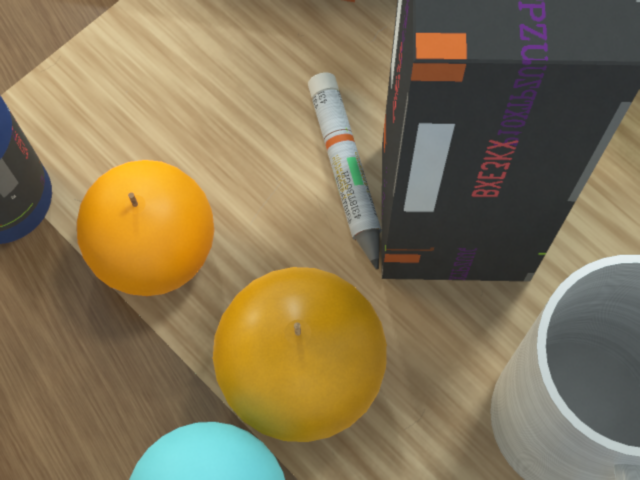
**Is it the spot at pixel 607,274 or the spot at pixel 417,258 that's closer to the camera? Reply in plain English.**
Should be the spot at pixel 607,274.

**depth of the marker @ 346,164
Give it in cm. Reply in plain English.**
Estimated at 50.7 cm.

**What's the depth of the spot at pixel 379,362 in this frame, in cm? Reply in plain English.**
Estimated at 43.8 cm.

